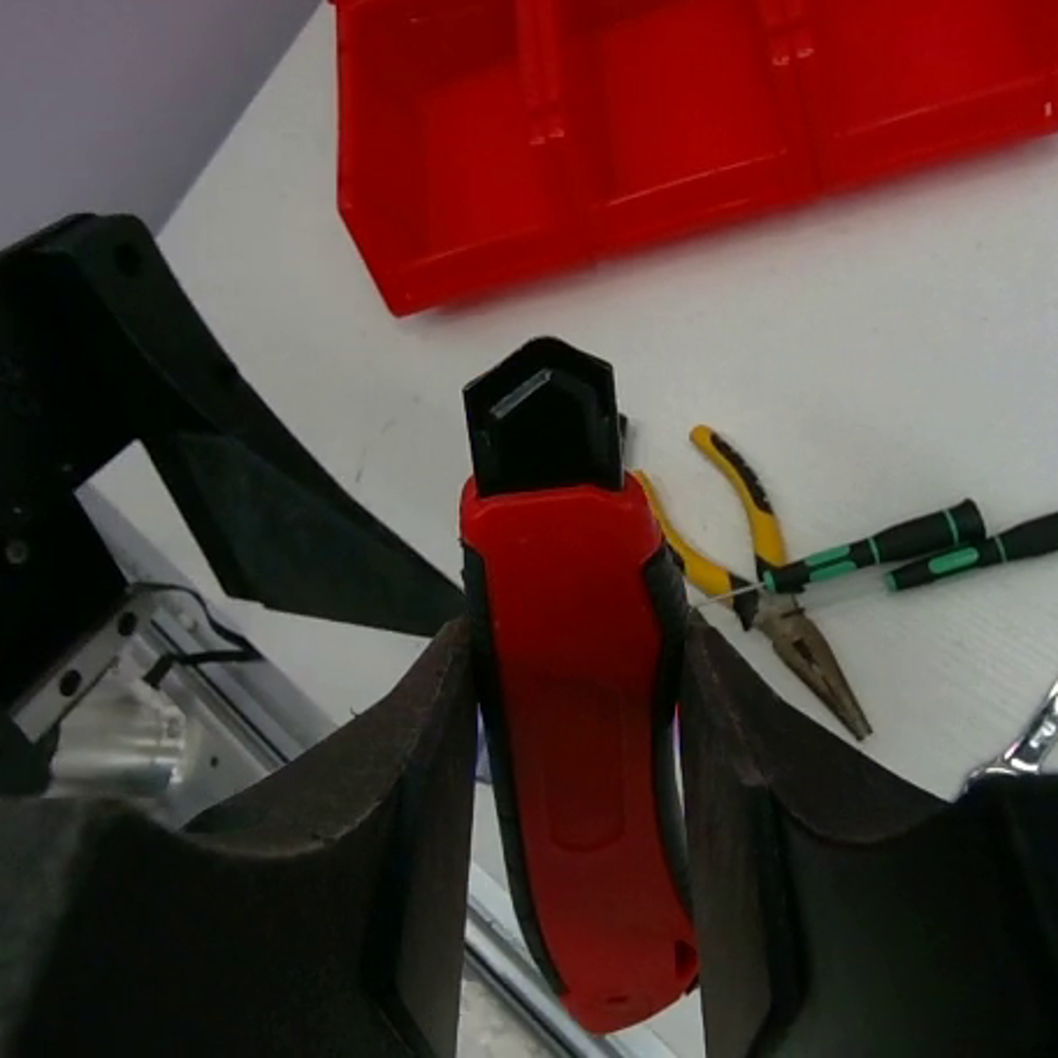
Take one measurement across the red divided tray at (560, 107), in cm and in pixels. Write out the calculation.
Physical size ≈ 35.7 cm
Edges: (342, 129), (1054, 129)
Apparent size = 1054 - 342 = 712 px
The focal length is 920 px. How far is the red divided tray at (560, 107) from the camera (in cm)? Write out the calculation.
Distance from the camera = focal length · physical size / apparent size = 920 · 35.7 / 712 = 46.1 cm
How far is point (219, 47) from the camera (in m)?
0.640
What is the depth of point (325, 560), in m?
0.222
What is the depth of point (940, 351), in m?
0.433
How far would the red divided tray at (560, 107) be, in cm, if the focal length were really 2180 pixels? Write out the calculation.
Distance from the camera = focal length · physical size / apparent size = 2180 · 35.7 / 712 = 109.3 cm
